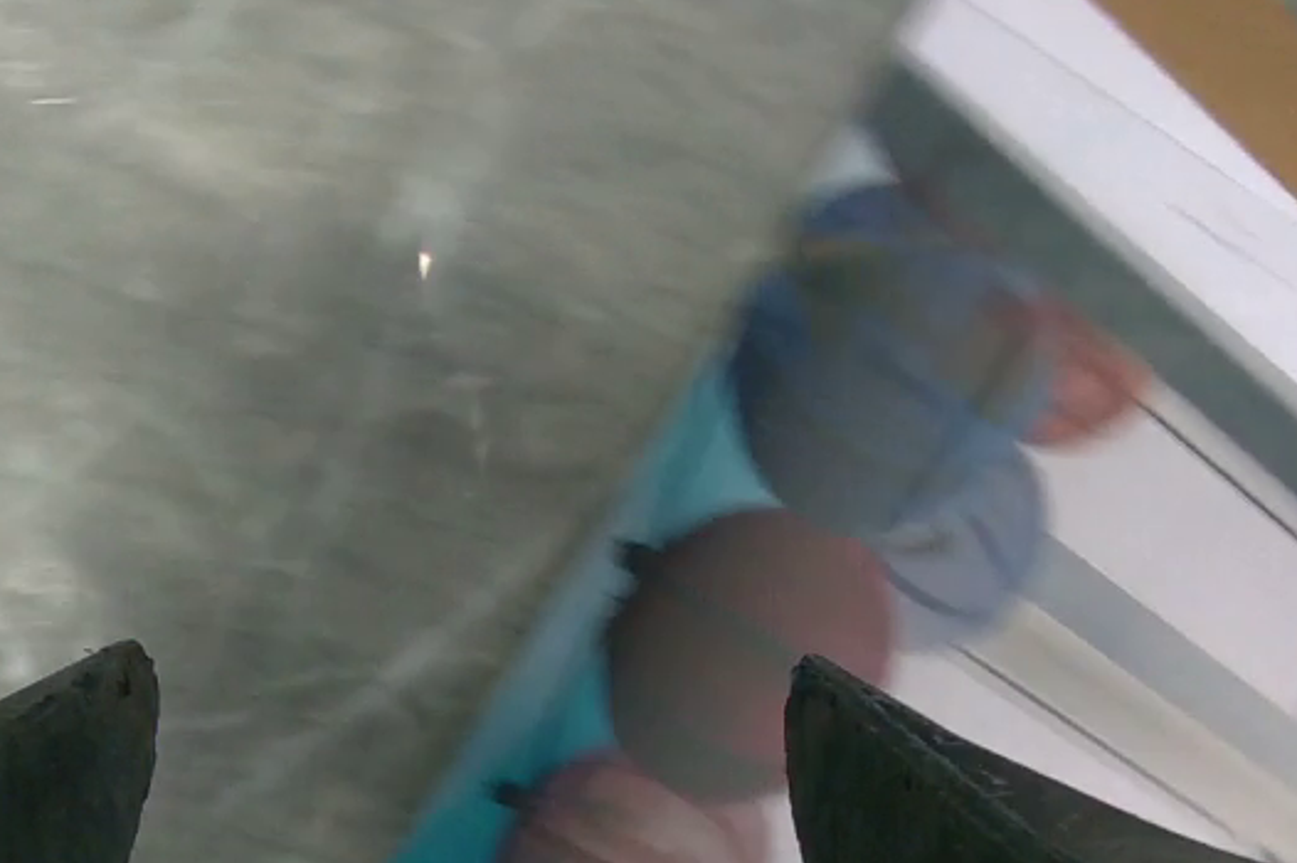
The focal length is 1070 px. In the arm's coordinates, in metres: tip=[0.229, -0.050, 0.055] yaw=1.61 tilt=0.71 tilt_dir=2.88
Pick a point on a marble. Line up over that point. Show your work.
Marble: pixel (90, 292)
Spot straight below the gripper: (414, 585)
Gap right in the image: about -0.052 m
Gap up in the image: about 0.052 m
Image right, in the arm's axes = (cos(yaw), sin(yaw)) = (cos(1.61), sin(1.61)) = (-0.039, 0.999)
Image up, in the arm's axes = (-sin(yaw), cos(yaw)) = (-0.999, -0.039)
Move = gap right * image right + gap up * image up = -0.052 * (-0.039, 0.999) + 0.052 * (-0.999, -0.039) = (-0.050, -0.054) m
Goal = tip + move = (0.229, -0.050) + (-0.050, -0.054) = (0.179, -0.104) m
Distance to move = sqrt((-0.050)^2 + (-0.054)^2) = 0.074 m
Lined up before moving (within 0.02 m)? 0.074 >= 0.02, so no
